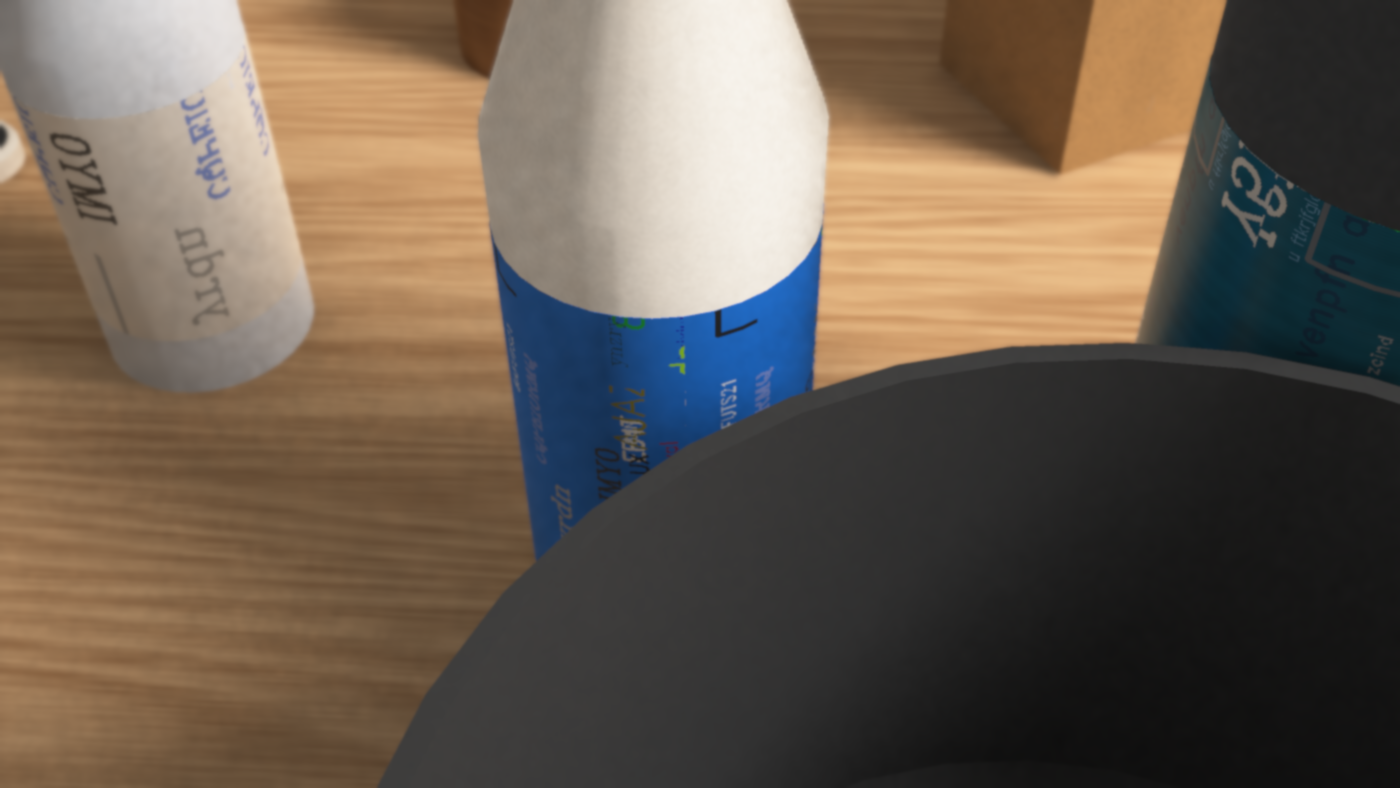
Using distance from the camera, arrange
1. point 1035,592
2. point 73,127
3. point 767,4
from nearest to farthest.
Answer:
point 767,4 < point 1035,592 < point 73,127

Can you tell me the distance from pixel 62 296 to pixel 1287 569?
26.5cm

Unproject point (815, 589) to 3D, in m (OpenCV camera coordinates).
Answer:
(0.016, 0.027, 0.213)

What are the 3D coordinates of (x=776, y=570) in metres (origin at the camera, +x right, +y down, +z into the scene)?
(0.010, 0.024, 0.205)

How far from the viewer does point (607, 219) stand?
0.636ft

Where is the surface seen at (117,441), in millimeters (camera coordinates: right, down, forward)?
(-119, 10, 315)

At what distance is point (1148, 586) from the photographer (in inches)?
8.75

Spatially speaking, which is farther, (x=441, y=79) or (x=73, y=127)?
(x=441, y=79)

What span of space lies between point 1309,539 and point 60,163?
0.733ft

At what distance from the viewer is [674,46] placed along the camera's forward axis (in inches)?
7.25

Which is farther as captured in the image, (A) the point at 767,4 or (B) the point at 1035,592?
(B) the point at 1035,592

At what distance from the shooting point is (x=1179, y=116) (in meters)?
0.378

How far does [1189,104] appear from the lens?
37.7 centimetres

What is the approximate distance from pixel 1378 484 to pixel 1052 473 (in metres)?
0.041

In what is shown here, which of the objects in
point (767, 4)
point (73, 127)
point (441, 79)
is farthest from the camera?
point (441, 79)

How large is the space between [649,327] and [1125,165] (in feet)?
0.683

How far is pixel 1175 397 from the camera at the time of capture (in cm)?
19.7

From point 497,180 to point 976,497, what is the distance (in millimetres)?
77

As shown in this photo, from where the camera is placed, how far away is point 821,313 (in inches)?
13.37

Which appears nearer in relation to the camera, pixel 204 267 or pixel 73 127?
pixel 73 127

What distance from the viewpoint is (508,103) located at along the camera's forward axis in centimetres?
19.7

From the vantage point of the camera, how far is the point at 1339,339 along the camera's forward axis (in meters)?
0.193

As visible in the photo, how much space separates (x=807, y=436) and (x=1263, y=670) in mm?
86
